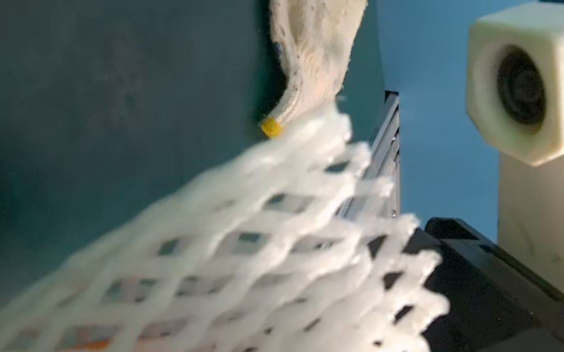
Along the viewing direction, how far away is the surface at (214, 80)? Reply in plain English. I'd say 22.3 cm.
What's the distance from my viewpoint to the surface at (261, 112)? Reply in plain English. Its depth is about 26.5 cm.
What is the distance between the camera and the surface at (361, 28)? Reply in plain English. Depth: 38.5 cm.
